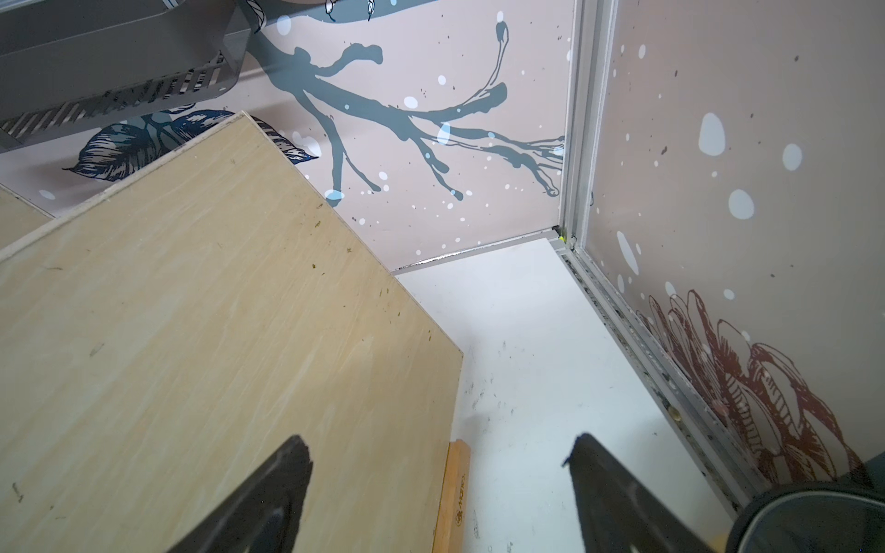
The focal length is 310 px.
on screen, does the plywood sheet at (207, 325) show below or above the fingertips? above
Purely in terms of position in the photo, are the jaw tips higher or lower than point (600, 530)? higher
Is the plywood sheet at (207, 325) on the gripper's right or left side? left
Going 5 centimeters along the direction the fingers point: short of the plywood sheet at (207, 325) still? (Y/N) Y
